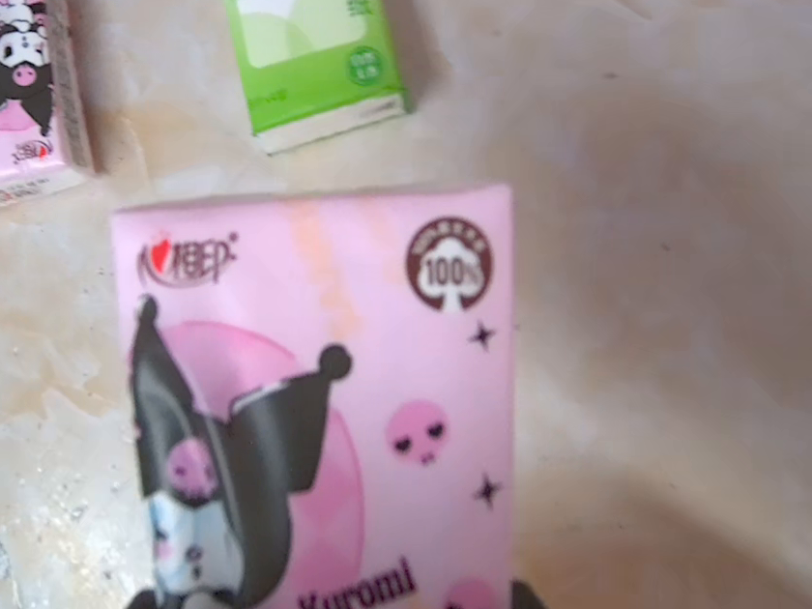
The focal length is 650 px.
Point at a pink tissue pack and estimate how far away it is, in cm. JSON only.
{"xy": [315, 319], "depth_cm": 8.0}
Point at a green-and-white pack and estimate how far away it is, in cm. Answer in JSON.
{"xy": [309, 21], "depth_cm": 21.3}
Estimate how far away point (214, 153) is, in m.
0.239
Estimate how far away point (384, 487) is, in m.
0.080
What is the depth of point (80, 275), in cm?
23.8
